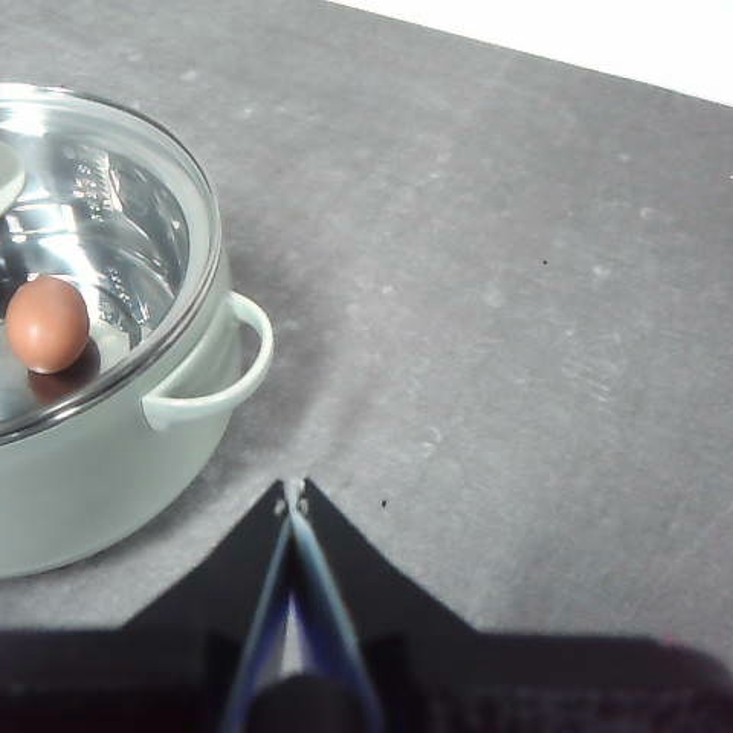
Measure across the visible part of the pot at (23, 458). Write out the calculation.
Real size ≈ 26.1 cm
Opposite edges: (34, 84), (34, 573)
Apparent size = 573 - 84 = 489 px
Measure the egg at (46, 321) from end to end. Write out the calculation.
Real size ≈ 5.0 cm
Opposite edges: (26, 282), (69, 367)
Apparent size = sqrt((69 - 26)^2 + (367 - 282)^2) = 95 px
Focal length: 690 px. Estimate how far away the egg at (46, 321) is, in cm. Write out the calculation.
Distance = focal length * real size / apparent size = 690 * 5.0 / 95 = 36.3 cm
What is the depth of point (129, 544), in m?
0.375
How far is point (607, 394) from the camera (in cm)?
43.9
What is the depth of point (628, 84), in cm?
65.6
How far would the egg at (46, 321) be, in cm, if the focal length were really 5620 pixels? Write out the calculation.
Distance = focal length * real size / apparent size = 5620 * 5.0 / 95 = 295.8 cm
